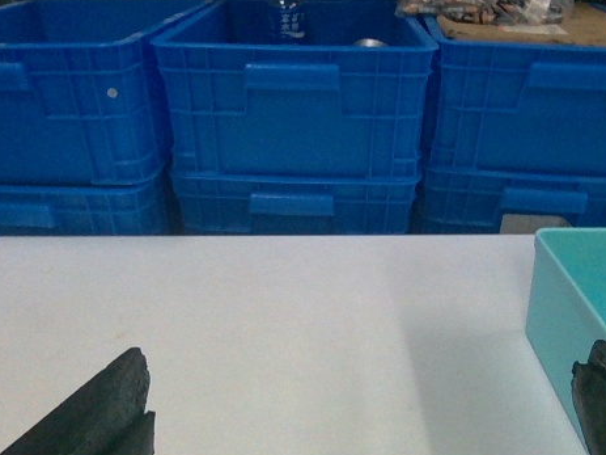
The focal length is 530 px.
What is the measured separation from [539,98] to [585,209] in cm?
16.2

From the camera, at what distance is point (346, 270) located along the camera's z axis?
0.56m

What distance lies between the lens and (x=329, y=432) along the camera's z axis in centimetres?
37.9

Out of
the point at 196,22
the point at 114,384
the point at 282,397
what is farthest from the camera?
the point at 196,22

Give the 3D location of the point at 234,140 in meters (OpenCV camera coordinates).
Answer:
(-0.079, -0.101, 0.625)

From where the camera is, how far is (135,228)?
634 mm

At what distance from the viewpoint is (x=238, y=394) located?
41.2 cm

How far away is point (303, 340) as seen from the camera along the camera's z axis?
466 mm

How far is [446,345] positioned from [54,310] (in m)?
0.37

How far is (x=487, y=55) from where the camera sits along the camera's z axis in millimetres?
594

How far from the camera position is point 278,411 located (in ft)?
1.30

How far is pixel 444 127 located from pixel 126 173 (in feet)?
1.24

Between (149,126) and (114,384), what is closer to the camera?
(114,384)

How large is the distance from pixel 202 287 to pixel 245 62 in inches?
9.59

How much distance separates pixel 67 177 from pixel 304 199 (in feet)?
0.89

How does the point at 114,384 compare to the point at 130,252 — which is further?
the point at 130,252

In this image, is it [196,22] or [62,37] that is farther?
[62,37]

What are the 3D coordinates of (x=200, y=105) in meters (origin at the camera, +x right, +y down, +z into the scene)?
(-0.115, -0.137, 0.605)

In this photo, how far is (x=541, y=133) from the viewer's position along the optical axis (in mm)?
629

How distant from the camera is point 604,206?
65.9 centimetres

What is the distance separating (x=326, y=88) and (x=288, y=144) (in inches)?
3.36

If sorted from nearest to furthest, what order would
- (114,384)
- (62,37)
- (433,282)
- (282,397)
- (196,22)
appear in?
1. (114,384)
2. (282,397)
3. (433,282)
4. (196,22)
5. (62,37)

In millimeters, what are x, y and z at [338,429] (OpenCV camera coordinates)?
(26, 146, 381)
